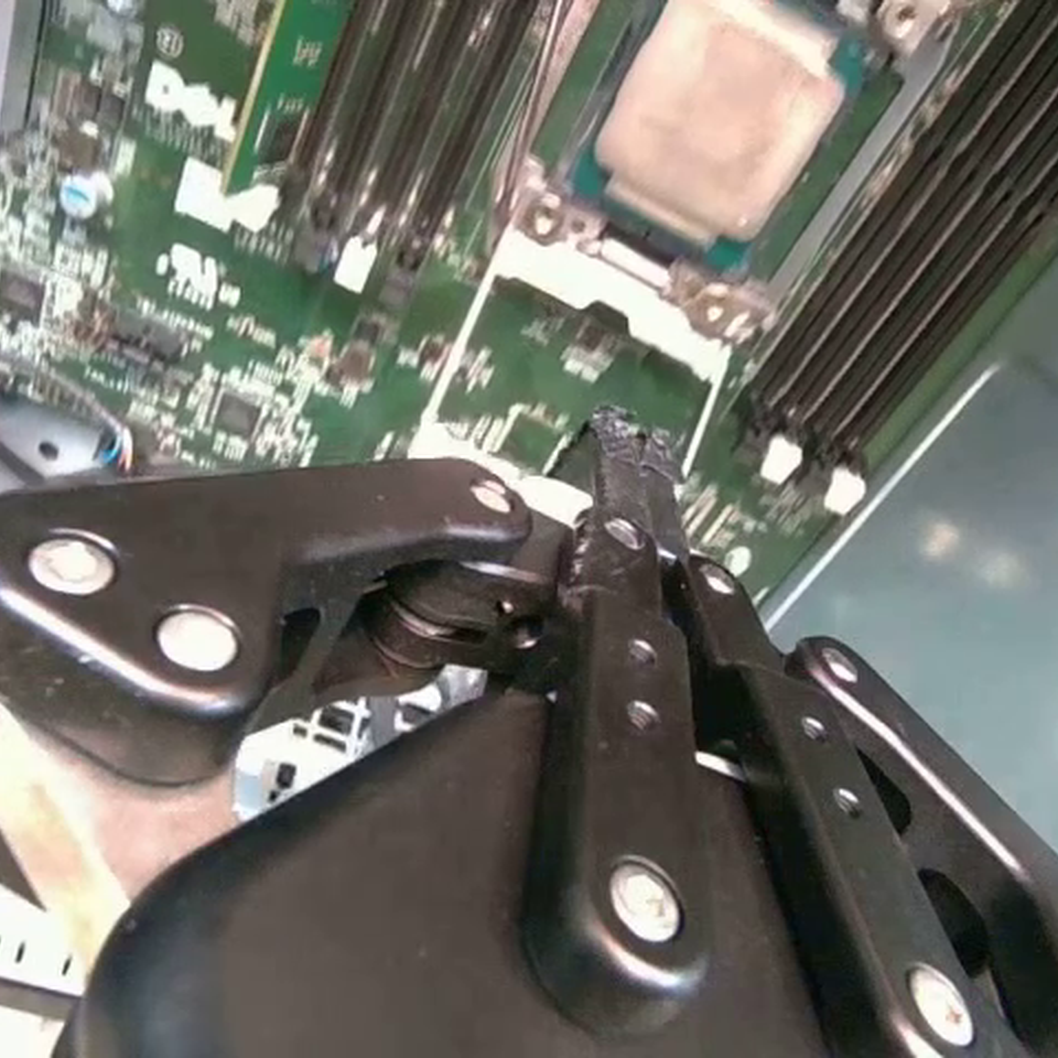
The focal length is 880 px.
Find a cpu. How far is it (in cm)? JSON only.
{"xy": [717, 113], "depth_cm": 18.4}
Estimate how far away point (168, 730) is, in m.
0.064
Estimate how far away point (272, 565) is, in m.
0.081
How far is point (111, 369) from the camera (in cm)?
22.7
